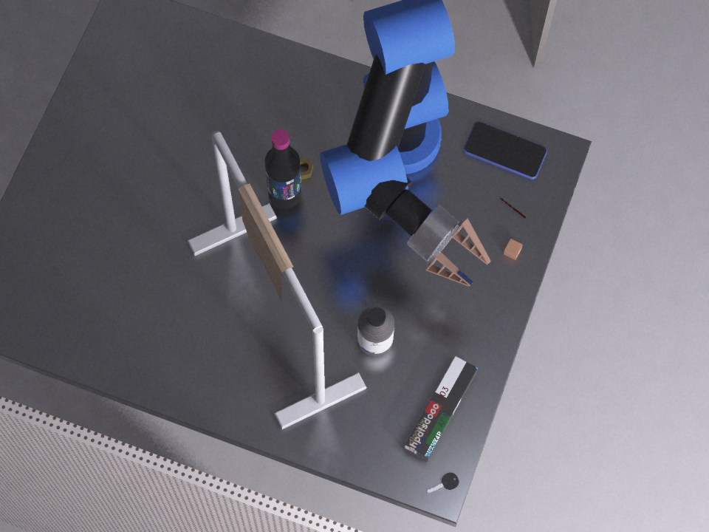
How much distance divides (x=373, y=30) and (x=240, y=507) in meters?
0.798

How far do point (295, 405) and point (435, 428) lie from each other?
0.792ft

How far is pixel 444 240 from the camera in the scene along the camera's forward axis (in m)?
2.549

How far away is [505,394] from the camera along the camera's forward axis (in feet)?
10.960

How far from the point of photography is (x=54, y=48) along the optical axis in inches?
142.95

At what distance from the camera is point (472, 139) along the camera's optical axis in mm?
2840

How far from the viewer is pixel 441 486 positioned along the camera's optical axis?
2615mm

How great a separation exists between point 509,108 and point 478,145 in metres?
0.774

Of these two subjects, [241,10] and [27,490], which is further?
[241,10]

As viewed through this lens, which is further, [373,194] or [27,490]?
[27,490]

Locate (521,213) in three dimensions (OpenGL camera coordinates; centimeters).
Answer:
(29.7, 9.3, -279.3)

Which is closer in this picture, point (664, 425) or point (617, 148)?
point (664, 425)

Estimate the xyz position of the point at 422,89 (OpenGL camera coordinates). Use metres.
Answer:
(0.112, 0.292, -2.600)

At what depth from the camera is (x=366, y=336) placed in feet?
8.589

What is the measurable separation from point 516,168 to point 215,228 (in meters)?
0.551

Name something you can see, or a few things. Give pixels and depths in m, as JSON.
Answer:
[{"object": "nut", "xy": [309, 165], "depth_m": 2.808}, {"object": "key", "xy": [447, 482], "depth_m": 2.617}]

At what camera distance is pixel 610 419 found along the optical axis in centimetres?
332.3

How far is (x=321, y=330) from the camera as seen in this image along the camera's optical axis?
2306mm
